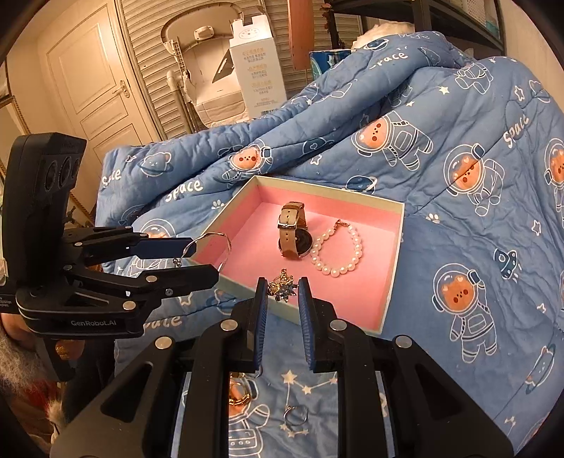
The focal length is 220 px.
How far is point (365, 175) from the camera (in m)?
0.298
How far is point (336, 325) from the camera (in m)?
0.078
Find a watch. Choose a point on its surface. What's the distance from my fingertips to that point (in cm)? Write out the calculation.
Where the fingertips would meet: at (283, 287), depth: about 12.9 cm
Watch: at (294, 242), depth: about 22.5 cm
Forward = object depth - fingertip depth = 22.5 - 12.9 = 9.6 cm
Right of the fingertips: about 1.3 cm
Down from the fingertips: about -2.1 cm
Total distance = sqrt(forward^2 + right^2 + down^2) = sqrt(9.6^2 + 1.3^2 + (-2.1)^2) = 9.9 cm
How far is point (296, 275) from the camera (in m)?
0.235
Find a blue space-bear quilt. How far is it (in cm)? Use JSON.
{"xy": [412, 121], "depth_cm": 21.9}
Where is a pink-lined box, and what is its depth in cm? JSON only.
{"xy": [359, 295], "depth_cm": 20.6}
